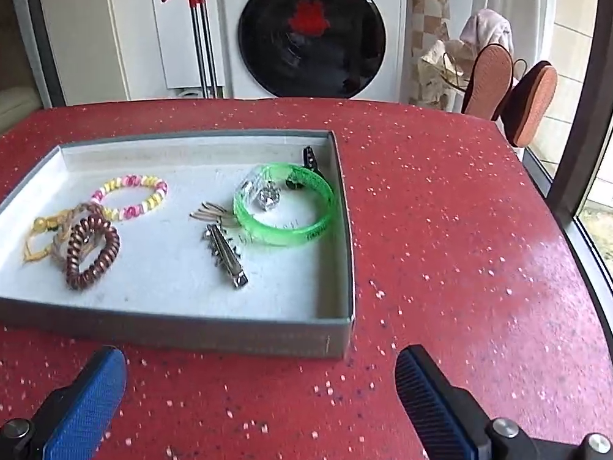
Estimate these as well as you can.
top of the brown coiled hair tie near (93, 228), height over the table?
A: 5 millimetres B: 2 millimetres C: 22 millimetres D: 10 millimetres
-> C
